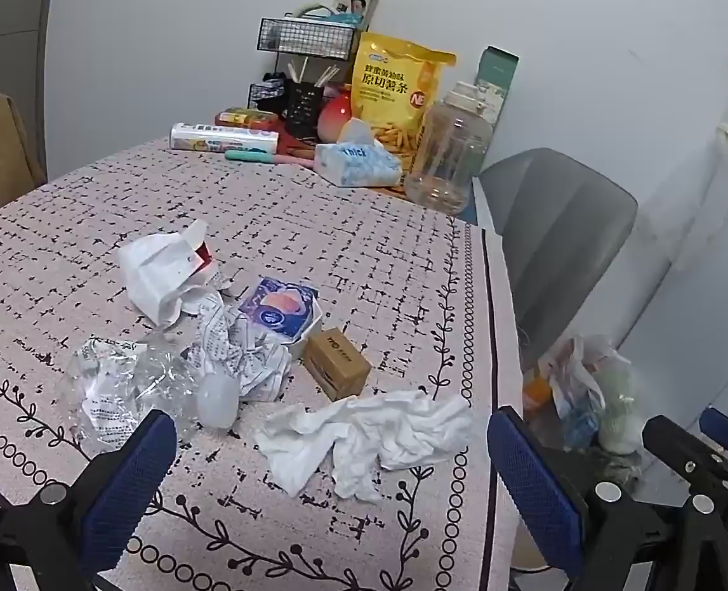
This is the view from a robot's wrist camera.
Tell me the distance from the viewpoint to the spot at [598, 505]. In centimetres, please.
about 6.3cm
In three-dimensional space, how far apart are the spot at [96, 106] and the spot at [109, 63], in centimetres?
about 20.0cm
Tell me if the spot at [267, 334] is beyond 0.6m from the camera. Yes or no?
no
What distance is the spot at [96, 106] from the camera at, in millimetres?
about 1171mm
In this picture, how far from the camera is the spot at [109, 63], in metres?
about 1.064m
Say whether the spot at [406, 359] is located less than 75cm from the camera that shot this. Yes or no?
yes
